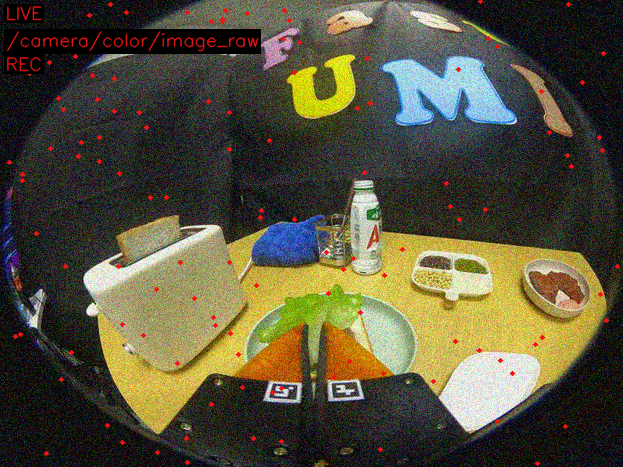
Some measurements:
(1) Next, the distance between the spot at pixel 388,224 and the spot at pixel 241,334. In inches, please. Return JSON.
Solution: {"answer_in": 21.3}
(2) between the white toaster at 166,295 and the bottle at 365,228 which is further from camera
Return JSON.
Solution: {"answer": "bottle"}
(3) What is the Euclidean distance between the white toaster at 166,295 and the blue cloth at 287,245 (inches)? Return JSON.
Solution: {"answer_in": 12.6}
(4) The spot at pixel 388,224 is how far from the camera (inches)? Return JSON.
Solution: {"answer_in": 25.0}
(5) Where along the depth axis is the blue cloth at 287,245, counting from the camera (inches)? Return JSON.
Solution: {"answer_in": 19.3}
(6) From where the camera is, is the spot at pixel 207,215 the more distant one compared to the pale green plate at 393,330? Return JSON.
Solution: {"answer": true}
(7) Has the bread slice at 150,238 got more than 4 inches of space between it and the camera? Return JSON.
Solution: {"answer": true}
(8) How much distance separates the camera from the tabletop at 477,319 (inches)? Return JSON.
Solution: {"answer_in": 8.8}
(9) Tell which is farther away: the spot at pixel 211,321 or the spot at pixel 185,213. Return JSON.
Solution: {"answer": "spot at pixel 185,213"}
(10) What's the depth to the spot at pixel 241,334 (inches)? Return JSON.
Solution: {"answer_in": 10.9}
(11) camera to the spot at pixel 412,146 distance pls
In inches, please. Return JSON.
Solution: {"answer_in": 19.7}
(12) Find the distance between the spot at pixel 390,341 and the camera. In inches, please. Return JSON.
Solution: {"answer_in": 8.7}
